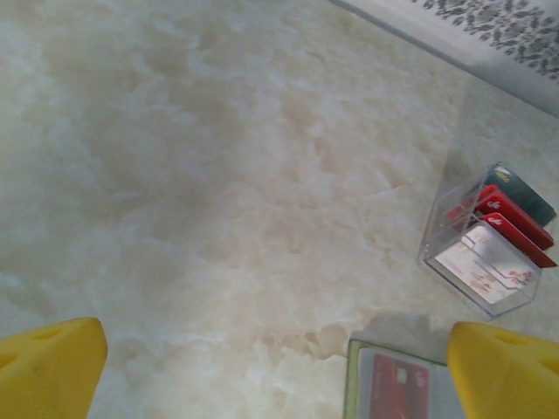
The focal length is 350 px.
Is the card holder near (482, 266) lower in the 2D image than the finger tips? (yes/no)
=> No.
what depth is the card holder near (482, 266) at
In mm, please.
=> The card holder is at a depth of 339 mm.
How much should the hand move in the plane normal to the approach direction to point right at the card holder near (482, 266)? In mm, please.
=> In gripper coordinates, pointing the fingers straight at the card holder near (482, 266) calls for a shift of 205 mm right and 125 mm down.
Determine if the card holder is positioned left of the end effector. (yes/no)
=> No
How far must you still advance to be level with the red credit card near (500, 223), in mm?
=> The approach-axis offset between the TCP and the red credit card near (500, 223) is 217 mm.
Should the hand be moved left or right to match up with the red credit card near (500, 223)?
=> Relative to the gripper, the red credit card near (500, 223) is on the right.
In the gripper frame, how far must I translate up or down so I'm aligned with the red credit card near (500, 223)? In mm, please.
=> The up/down move of the end effector in its own frame that lines it up with the red credit card near (500, 223) is 78 mm down.
